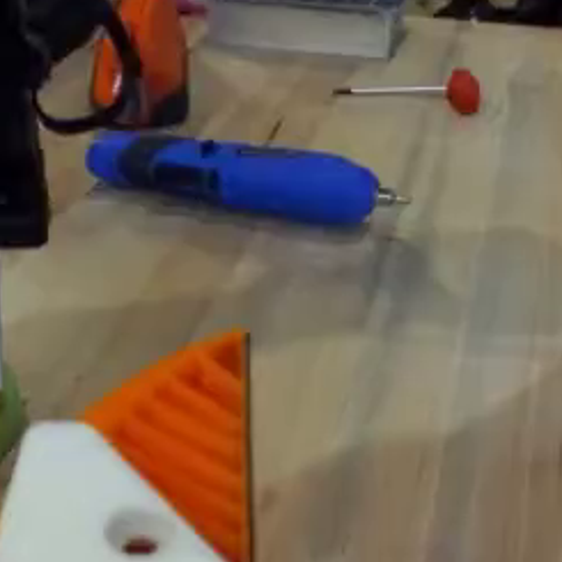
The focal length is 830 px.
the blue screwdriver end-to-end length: 22.4cm
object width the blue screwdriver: 4.3cm
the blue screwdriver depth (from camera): 53.7cm
